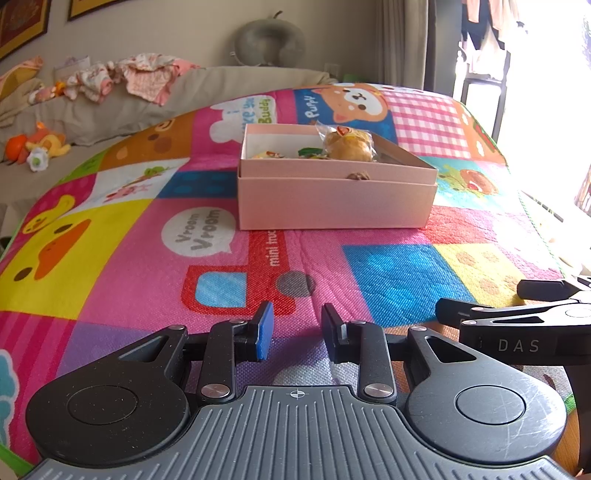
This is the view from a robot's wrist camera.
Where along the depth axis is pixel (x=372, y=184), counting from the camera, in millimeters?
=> It's roughly 238 millimeters from the lens.
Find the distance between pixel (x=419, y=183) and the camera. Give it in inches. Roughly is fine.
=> 10 inches.
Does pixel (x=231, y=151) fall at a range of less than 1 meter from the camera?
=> Yes.
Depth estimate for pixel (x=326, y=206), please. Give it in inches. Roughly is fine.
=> Estimated at 10 inches.
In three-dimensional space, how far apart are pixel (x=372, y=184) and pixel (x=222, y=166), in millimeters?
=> Around 252 millimeters.
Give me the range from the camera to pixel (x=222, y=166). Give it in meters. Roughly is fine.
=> Looks like 0.40 meters.
